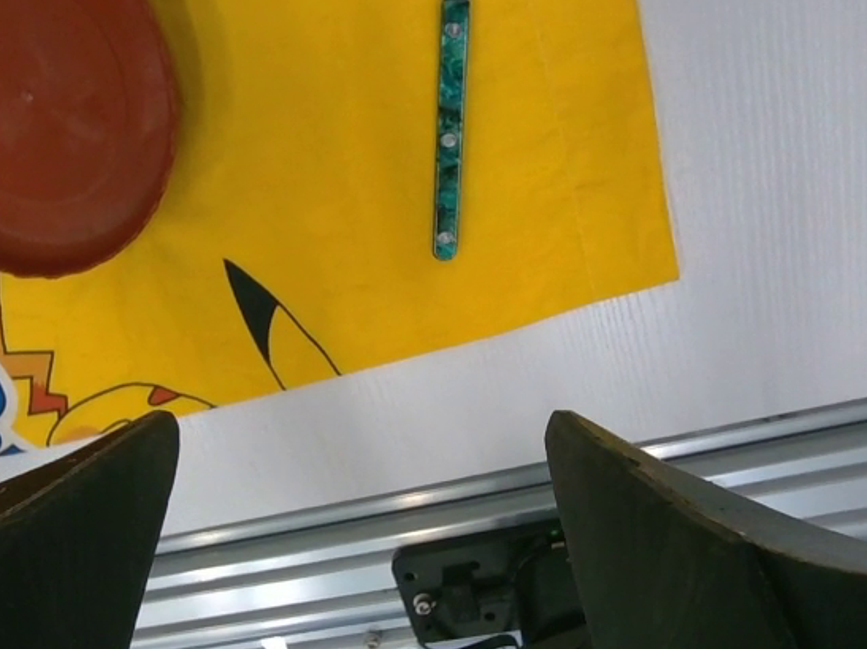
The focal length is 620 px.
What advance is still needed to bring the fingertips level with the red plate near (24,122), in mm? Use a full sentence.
Depth-wise, along the approach, the red plate near (24,122) lies in front of the fingers by 195 mm.
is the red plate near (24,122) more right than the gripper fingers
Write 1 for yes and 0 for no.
0
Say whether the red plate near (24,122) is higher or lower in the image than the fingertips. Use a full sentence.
In the image, the red plate near (24,122) appears higher than the fingertips.
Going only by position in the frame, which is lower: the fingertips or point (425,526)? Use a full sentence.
In the frame, point (425,526) appears lower than the fingertips.
